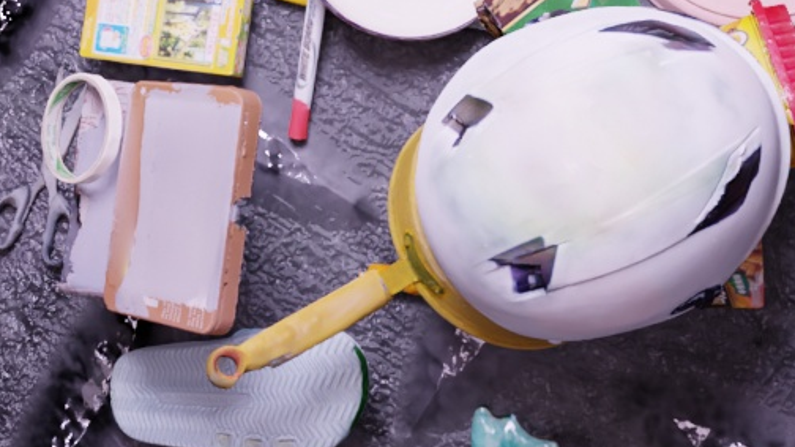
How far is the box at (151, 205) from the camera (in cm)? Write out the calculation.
Endpoints: (157, 81), (157, 324)
Physical span: about 19.0 cm
Span in pixels = 324 - 81 = 243 px
Focal length: about 1450 px
Distance from the camera = focal length * physical span / span in pixels = 1450 * 19.0 / 243 = 113.4 cm
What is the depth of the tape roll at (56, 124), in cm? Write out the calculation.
Endpoints: (81, 72), (81, 184)
Physical span: about 8.7 cm
Span in pixels = 184 - 72 = 112 px
Distance from the camera = focal length * physical span / span in pixels = 1450 * 8.7 / 112 = 112.6 cm
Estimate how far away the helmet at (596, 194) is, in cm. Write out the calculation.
Endpoints: (400, 164), (792, 164)
Physical span: about 25.9 cm
Span in pixels = 792 - 400 = 392 px
Distance from the camera = focal length * physical span / span in pixels = 1450 * 25.9 / 392 = 95.8 cm
